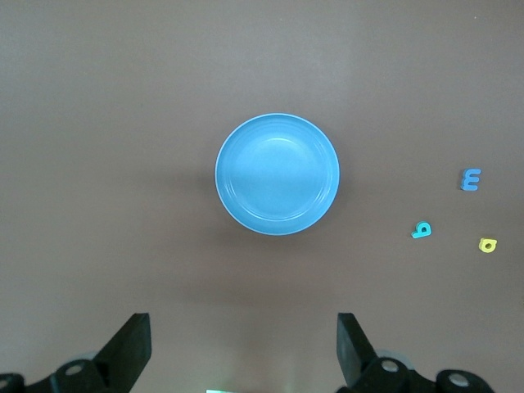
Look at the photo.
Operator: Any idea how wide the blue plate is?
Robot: ~7.7 inches
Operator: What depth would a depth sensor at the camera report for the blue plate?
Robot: ~20.5 inches
